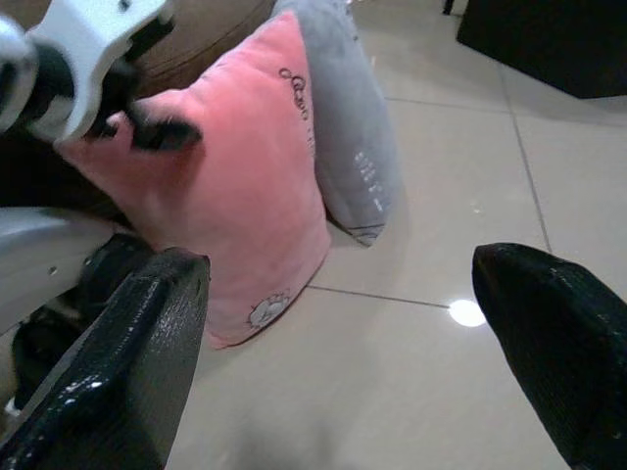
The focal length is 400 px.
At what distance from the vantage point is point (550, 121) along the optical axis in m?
0.86

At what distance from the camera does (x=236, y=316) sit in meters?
0.53

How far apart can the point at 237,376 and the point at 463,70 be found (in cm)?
86.8

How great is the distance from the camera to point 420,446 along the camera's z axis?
0.50 metres

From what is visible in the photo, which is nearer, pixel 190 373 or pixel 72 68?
pixel 190 373

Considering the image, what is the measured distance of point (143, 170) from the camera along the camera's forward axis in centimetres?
33.0

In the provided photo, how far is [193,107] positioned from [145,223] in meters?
0.12

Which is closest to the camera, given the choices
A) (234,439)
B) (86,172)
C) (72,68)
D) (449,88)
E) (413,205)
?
(72,68)

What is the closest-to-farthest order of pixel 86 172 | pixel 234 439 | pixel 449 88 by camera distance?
pixel 86 172 < pixel 234 439 < pixel 449 88

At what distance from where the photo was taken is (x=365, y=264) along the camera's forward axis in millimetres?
653

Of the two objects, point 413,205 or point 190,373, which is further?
point 413,205

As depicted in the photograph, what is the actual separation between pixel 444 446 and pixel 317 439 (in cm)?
15.7

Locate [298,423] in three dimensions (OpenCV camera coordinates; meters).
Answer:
(-0.020, 0.246, 0.512)

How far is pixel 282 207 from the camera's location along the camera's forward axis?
45.9cm

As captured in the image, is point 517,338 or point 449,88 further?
point 449,88

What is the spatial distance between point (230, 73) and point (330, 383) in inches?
15.92

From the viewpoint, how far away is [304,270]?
1.923 feet

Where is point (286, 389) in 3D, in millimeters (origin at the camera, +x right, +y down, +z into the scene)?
(-37, 212, 536)

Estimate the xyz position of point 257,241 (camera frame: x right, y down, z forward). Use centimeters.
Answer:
(-6.4, 1.1, 45.3)

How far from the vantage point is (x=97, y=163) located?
0.977 ft

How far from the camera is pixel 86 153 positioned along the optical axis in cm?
28.4

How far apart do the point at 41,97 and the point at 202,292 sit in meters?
0.18

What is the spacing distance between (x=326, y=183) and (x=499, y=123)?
0.47 m
